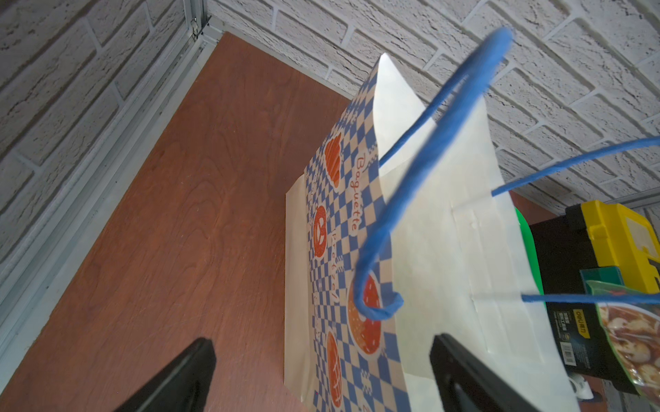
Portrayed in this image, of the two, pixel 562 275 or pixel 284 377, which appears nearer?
pixel 284 377

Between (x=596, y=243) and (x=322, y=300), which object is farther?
(x=596, y=243)

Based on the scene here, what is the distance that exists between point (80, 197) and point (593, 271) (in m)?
0.926

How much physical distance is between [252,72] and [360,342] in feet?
1.624

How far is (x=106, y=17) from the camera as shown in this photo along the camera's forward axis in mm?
295

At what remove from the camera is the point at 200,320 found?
308mm

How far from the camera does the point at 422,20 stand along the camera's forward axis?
41.8cm

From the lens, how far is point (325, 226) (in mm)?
221

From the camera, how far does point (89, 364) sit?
0.259 m

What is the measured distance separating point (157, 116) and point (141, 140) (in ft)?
0.165

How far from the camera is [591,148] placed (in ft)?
1.795

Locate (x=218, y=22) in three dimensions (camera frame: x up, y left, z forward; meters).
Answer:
(0.374, 0.223, 0.483)

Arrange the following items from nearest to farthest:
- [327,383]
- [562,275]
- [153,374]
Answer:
[327,383] < [153,374] < [562,275]

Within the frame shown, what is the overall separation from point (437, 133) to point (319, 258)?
0.172m

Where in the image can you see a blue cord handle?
(428, 160)

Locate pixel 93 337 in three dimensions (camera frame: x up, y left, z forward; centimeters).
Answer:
(-13.6, 26.9, 26.7)

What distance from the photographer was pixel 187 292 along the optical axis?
312mm

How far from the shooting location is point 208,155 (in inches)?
14.92
